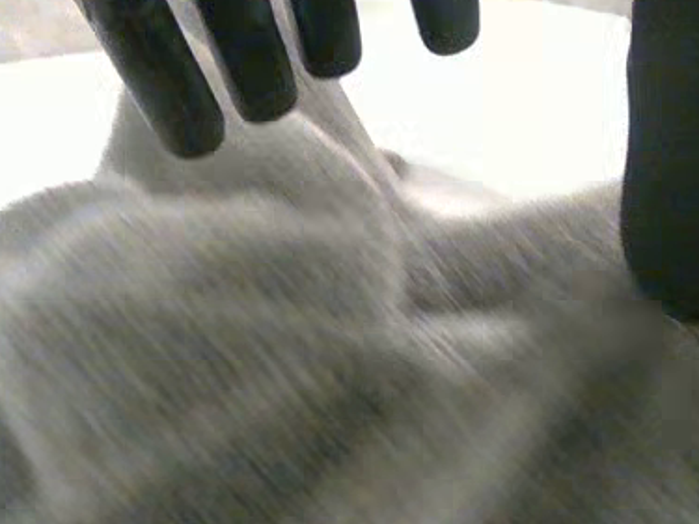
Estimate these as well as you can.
Is the surface at column 43, row 30 in excess of 1000 mm from the lens?
A. Yes
B. No
=> B. No
Quick sanity check: the surface at column 51, row 153 more than 300 mm out from the camera?
A. No
B. Yes
=> B. Yes
What is the distance between the camera and the surface at column 90, row 94?
A. 334 mm
B. 578 mm
C. 112 mm
D. 193 mm
=> B. 578 mm
What's the distance from my viewpoint to the surface at column 90, row 36?
A. 705 mm
B. 1240 mm
=> A. 705 mm
Distance, the surface at column 51, row 153 to the surface at column 90, row 94?
A. 135 mm
B. 80 mm
C. 28 mm
D. 47 mm
=> A. 135 mm
